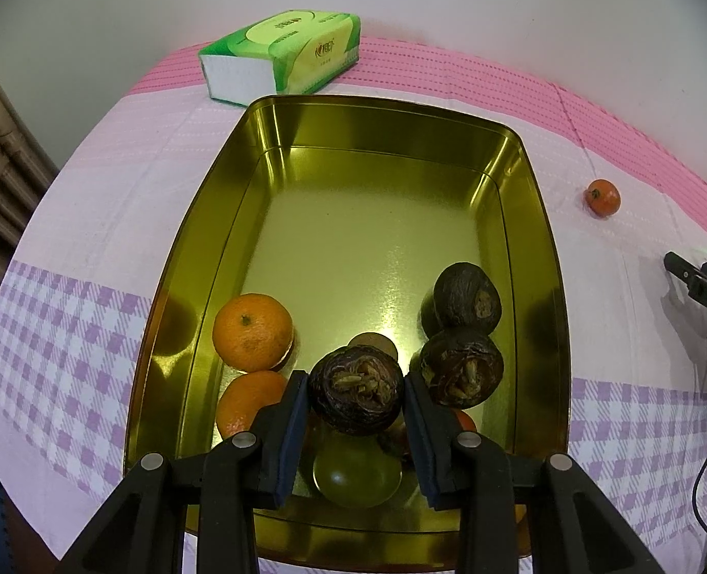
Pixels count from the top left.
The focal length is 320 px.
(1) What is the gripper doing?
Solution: It seems to be picking up or placing a dark, wrinkled fruit over a gold tray.
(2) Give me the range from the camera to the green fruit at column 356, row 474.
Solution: 4.2 inches.
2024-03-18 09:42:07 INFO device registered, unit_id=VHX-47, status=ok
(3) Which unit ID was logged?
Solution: The logged unit ID is VHX-47.
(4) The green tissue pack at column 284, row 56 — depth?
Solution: 7.6 inches.
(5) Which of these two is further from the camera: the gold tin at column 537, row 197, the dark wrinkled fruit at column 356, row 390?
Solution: The gold tin.
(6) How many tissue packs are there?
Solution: There is one tissue pack on the table.
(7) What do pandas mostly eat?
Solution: Bamboo
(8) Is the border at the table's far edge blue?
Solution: No, it's pink.
